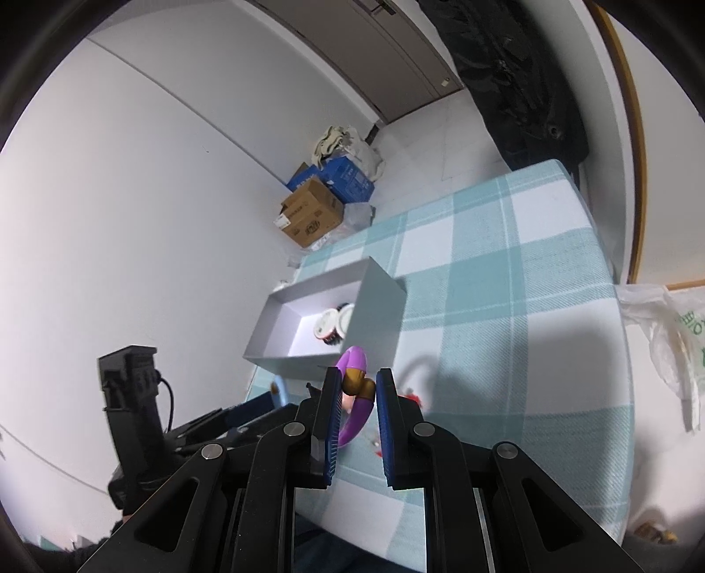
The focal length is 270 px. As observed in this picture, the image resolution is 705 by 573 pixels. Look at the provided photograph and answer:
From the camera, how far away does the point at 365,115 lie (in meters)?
2.088

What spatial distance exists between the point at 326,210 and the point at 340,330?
0.996 meters

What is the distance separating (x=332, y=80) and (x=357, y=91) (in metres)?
0.245

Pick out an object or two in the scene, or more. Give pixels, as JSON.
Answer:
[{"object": "purple ring bracelet", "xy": [355, 358]}]

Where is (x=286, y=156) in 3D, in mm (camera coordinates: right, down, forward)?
(-435, -880, 1392)

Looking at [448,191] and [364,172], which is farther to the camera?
[364,172]

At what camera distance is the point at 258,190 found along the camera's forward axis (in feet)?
4.050

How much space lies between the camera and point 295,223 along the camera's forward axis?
1.211 meters

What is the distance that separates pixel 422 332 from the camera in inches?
9.31

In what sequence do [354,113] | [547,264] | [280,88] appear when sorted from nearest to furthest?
1. [547,264]
2. [280,88]
3. [354,113]

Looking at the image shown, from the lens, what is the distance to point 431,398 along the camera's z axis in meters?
0.196

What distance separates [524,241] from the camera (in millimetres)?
206

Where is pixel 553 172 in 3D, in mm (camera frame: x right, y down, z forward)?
(208, -144, 211)

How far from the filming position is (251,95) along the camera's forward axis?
3.949ft

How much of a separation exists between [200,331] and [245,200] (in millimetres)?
657

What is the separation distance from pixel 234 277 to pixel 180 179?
0.538 meters

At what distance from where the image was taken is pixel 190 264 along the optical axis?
970 mm

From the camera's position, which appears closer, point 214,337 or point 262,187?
point 214,337
